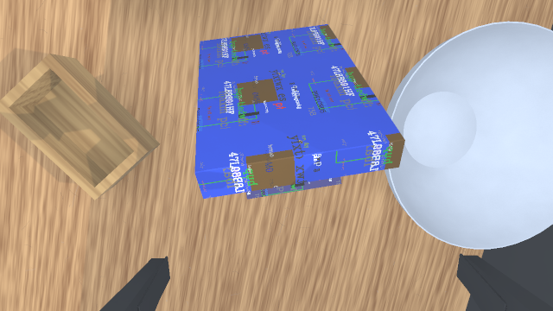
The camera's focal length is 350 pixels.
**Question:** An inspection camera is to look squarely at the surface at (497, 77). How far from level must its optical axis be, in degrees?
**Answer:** About 39°

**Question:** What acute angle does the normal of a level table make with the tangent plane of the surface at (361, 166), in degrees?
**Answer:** About 59°

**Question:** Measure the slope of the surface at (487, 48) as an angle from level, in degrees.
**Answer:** About 59°

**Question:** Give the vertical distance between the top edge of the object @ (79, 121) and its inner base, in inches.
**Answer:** About 1.3 inches

